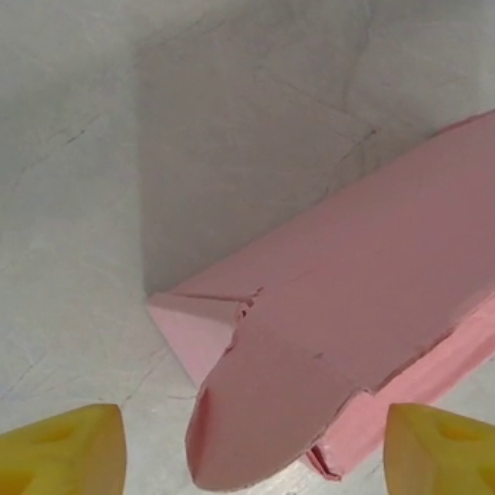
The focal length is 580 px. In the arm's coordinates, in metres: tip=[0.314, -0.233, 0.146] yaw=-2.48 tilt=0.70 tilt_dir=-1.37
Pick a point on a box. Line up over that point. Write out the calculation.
Box: pixel (448, 233)
Where the gripper would land: (254, 436)
Error right in the picture ≈ 0.046 m
Error up in the picture ≈ 0.035 m
Picture right, in the arm's axes = (cos(yaw), sin(yaw)) = (cos(-2.48), sin(-2.48)) = (-0.789, -0.614)
Picture up, in the arm's axes = (-sin(yaw), cos(yaw)) = (0.614, -0.789)
Move = error right × picture right + error up × picture up = 0.046 × (-0.789, -0.614) + 0.035 × (0.614, -0.789) = (-0.015, -0.056) m
Goal = tip + move = (0.314, -0.233) + (-0.015, -0.056) = (0.299, -0.289) m
Length of the move = √((-0.015)² + (-0.056)²) = 0.058 m
Lined up before moving (within 0.02 m)? 0.058 ≥ 0.02, so no
